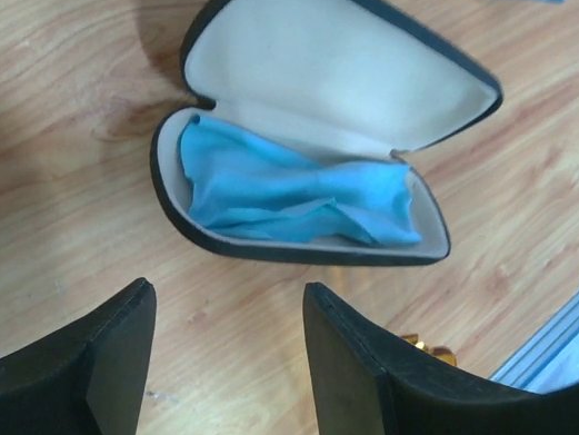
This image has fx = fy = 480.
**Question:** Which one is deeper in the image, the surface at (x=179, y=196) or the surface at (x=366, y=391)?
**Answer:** The surface at (x=179, y=196).

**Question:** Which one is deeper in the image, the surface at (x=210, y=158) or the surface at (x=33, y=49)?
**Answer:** The surface at (x=210, y=158).

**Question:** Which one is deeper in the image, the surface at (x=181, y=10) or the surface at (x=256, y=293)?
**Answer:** The surface at (x=256, y=293).

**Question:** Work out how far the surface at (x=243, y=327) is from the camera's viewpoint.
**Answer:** 0.242m.

